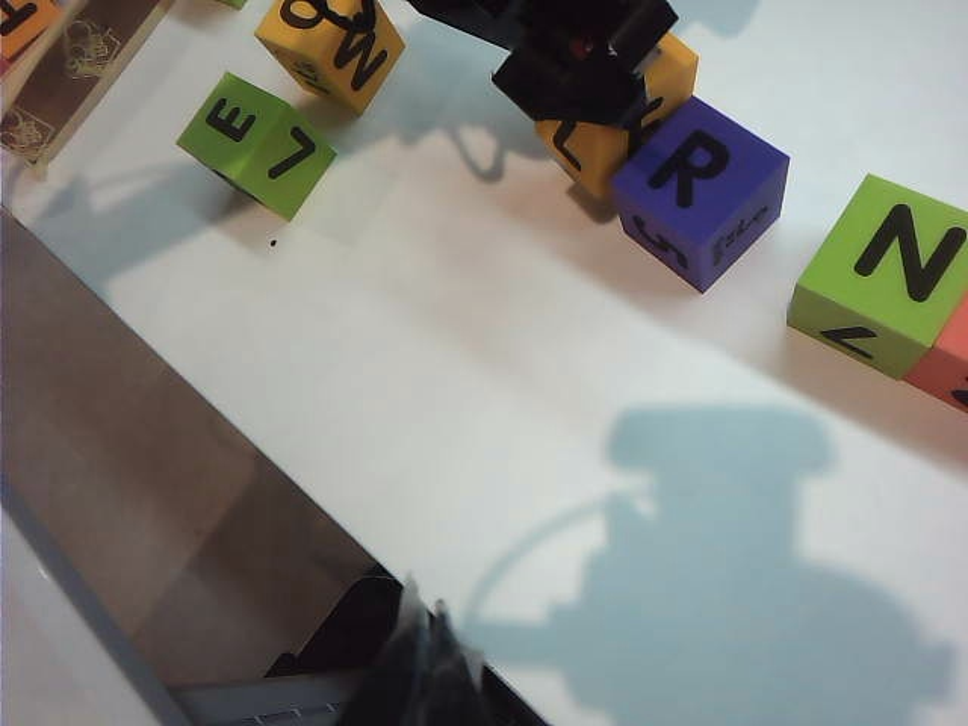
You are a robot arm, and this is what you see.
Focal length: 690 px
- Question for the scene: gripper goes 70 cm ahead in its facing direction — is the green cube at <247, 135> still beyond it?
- No
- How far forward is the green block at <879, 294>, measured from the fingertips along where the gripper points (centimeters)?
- Estimated 16.4 cm.
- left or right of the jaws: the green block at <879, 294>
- Right, no doubt.
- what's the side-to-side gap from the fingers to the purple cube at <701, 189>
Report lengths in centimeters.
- Roughly 8.9 cm to the right.
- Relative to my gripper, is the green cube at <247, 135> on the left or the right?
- The answer is left.
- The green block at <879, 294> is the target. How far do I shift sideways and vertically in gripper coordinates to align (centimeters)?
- Shift 14.4 cm to the right and 2.7 cm down.
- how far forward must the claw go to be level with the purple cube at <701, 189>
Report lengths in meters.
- 0.213 m forward.
